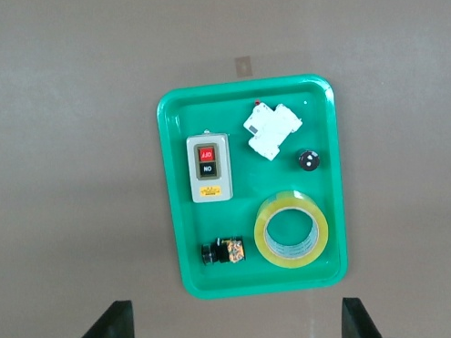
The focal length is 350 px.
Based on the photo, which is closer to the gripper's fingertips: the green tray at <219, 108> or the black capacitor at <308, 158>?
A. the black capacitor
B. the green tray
A. the black capacitor
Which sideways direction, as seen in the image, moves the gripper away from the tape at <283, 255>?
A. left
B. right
A. left
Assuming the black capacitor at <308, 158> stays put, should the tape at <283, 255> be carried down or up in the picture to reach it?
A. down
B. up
B. up
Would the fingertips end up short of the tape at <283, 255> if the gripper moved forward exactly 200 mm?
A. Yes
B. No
A. Yes
